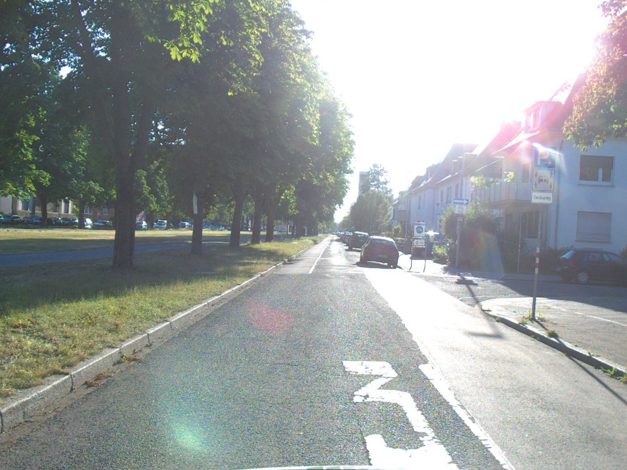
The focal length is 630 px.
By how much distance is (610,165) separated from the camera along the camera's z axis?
106 feet

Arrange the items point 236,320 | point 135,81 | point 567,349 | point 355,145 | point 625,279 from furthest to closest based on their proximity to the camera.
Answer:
point 355,145
point 625,279
point 135,81
point 236,320
point 567,349

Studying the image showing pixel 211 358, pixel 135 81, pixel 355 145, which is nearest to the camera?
pixel 211 358

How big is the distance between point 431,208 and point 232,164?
181 ft

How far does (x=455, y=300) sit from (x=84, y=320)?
10.1m

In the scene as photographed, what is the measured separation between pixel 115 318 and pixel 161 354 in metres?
1.27

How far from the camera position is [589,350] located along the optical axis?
9.16m

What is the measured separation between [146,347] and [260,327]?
2.45m

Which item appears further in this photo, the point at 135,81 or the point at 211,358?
the point at 135,81

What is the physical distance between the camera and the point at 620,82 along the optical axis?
12.1 m

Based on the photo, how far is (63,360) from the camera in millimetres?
6733

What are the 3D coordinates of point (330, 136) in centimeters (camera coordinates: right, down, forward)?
(101, -553, 3701)

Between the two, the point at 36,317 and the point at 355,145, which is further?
the point at 355,145

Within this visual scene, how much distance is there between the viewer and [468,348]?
29.8ft

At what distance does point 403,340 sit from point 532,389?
2.97m

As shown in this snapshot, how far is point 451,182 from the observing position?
62.5 m

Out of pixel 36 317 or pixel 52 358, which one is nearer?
pixel 52 358

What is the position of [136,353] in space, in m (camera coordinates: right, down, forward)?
(-2.23, 1.42, 8.04)

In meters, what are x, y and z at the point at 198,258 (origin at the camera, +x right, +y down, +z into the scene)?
(-4.67, 0.91, 25.73)

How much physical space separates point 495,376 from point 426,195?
70.5 meters

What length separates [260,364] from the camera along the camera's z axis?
767 cm

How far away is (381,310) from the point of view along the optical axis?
13.0 meters

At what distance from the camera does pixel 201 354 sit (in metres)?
8.19
